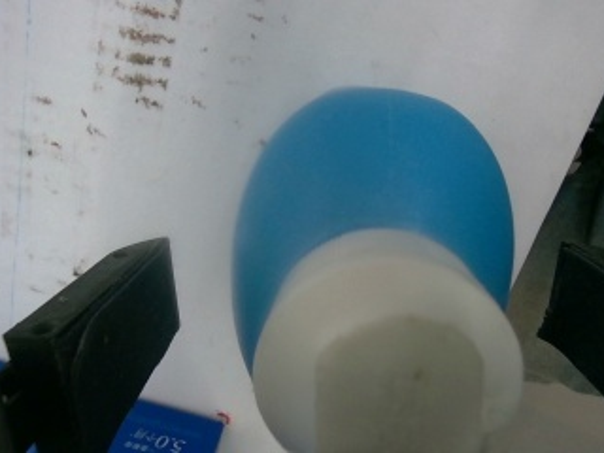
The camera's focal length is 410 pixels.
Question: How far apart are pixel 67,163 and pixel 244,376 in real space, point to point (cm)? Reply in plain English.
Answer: About 17.0 centimetres, straight-line.

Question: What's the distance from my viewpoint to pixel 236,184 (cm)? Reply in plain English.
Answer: 23.6 centimetres from the camera.

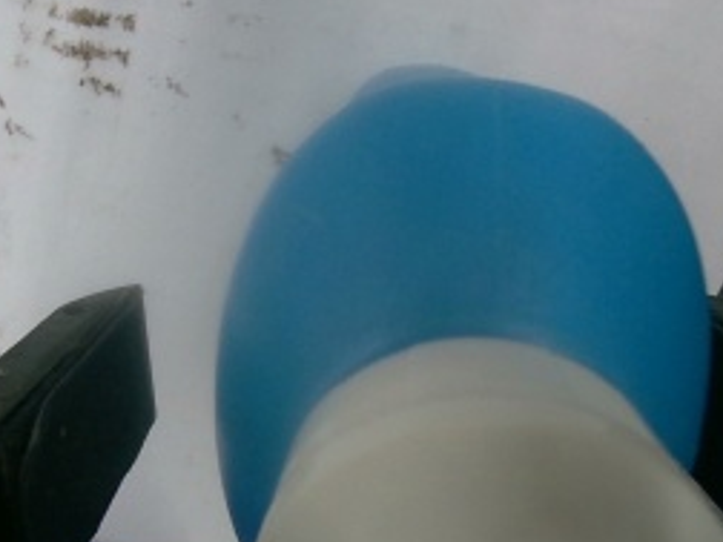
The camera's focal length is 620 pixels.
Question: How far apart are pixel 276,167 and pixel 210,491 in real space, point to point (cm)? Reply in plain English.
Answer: About 14.0 centimetres, straight-line.

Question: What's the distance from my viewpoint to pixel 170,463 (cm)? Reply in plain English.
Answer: 25.6 centimetres from the camera.

